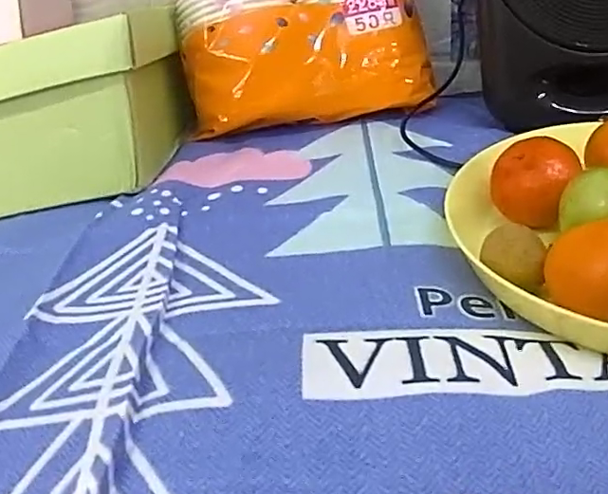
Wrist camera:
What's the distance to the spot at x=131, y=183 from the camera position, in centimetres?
37.0cm

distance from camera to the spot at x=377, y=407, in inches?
8.0in

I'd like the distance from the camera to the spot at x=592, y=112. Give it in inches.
15.3in

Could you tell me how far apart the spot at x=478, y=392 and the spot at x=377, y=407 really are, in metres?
0.032m

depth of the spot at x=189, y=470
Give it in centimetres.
19.0cm

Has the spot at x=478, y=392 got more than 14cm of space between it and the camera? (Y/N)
Y

